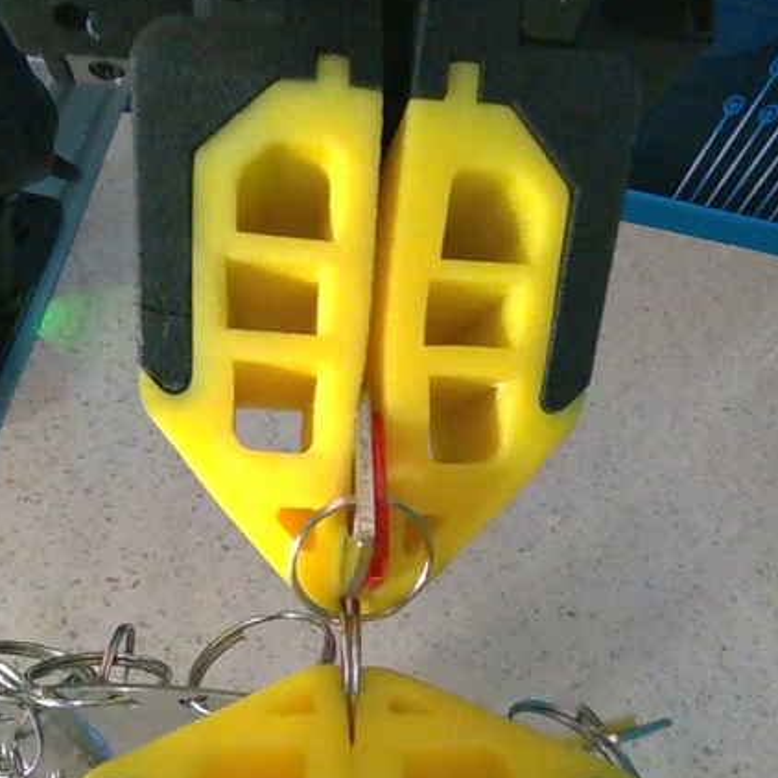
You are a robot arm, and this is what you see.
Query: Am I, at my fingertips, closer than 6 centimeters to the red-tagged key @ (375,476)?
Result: yes
